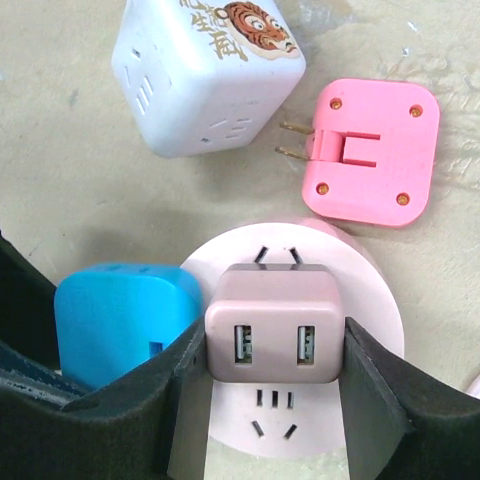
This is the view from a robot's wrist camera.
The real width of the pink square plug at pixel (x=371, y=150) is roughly 6 centimeters.
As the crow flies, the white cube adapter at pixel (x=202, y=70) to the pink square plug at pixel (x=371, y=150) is 8 centimeters.
